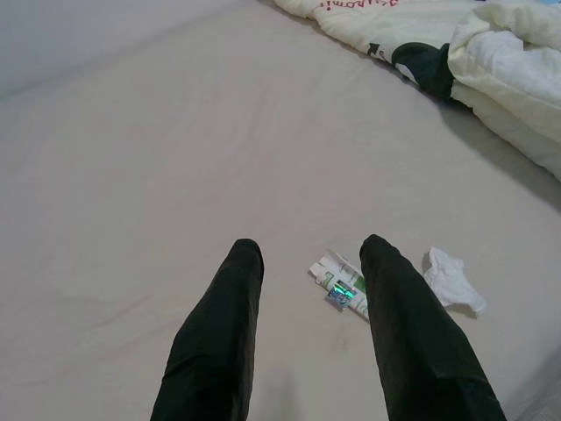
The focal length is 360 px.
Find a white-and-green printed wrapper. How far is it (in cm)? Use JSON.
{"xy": [331, 269], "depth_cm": 37.5}
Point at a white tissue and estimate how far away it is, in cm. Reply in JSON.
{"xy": [447, 280], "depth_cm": 35.3}
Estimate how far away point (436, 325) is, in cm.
6.6
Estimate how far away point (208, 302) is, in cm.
7.1
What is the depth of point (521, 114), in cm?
39.8
